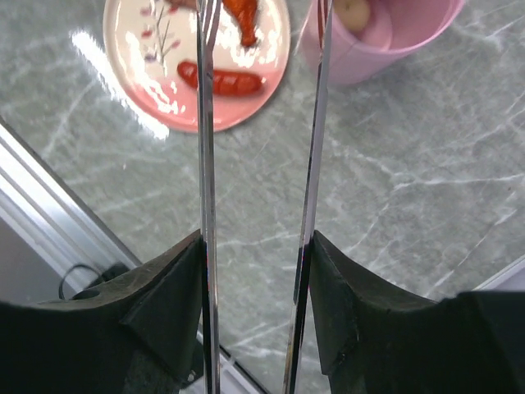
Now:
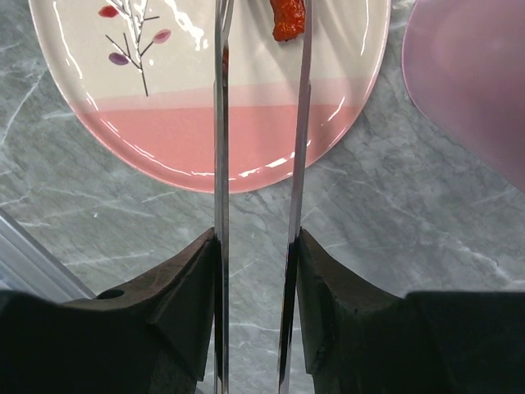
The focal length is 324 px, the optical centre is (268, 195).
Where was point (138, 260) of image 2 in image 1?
[152, 199]
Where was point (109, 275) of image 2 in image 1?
[130, 216]
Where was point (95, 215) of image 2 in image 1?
[124, 166]
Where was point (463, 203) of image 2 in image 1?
[351, 125]
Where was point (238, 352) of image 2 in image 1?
[228, 271]
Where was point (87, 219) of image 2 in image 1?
[118, 171]
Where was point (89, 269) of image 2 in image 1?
[115, 214]
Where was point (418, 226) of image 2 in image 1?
[330, 143]
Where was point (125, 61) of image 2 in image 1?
[154, 61]
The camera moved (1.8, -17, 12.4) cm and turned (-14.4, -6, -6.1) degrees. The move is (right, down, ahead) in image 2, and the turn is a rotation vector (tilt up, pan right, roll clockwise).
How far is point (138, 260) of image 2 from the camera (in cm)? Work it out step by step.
In image 1: (152, 199)
Lens distortion: small
Corrected for the turn = (152, 199) rotated by (14.4, 6, 6.1) degrees = (191, 107)
Parallax in y = 107 - 260 = -153 px
Pixels from centre = 107 - 195 = -88 px
Depth = (focal length * move down - pixels from centre * move ahead) / parallax = (324 * (-17) - (-88) * 12.4) / (-153) = (-5508 - (-1091.2)) / (-153) = -4416.8 / (-153) = 28.9 cm
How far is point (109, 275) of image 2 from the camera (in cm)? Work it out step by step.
In image 1: (130, 216)
Lens distortion: small
Corrected for the turn = (130, 216) rotated by (14.4, 6, 6.1) degrees = (169, 122)
Parallax in y = 122 - 275 = -153 px
Pixels from centre = 122 - 195 = -73 px
Depth = (focal length * move down - pixels from centre * move ahead) / parallax = (324 * (-17) - (-73) * 12.4) / (-153) = (-5508 - (-905.2)) / (-153) = -4602.8 / (-153) = 30.1 cm
